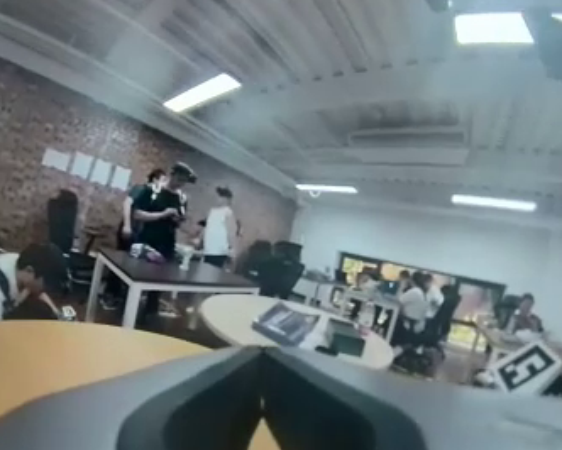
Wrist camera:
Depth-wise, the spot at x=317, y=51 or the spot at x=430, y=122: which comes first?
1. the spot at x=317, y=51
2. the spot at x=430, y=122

1.

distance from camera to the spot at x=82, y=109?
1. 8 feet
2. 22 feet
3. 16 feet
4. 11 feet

1.

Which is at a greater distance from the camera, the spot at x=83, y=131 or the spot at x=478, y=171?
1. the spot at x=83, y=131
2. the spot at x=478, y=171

2.

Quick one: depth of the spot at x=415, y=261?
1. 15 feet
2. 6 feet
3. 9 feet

1.

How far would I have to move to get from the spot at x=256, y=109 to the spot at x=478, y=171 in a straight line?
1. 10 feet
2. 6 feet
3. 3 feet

1.

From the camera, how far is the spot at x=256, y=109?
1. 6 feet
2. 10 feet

2.

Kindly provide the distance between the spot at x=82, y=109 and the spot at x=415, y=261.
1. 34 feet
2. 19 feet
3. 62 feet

2.

